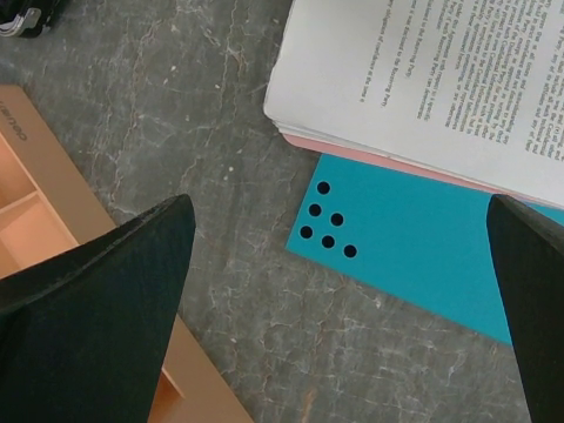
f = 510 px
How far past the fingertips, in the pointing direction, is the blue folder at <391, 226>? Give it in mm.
78 millimetres.
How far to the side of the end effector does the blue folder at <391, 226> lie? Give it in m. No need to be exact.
0.03 metres to the right.
